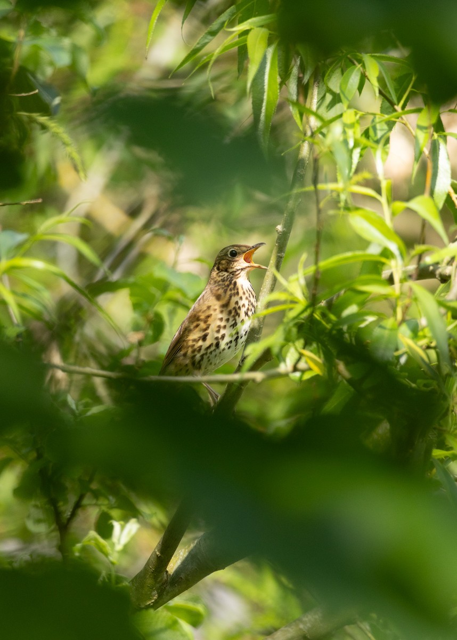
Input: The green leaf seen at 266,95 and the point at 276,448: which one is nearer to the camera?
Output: the point at 276,448
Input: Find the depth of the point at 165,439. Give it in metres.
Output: 0.66 m
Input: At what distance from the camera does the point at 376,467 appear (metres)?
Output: 0.66 m
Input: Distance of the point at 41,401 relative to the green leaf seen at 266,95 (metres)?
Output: 0.49 m
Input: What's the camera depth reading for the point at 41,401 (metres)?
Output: 0.66 m
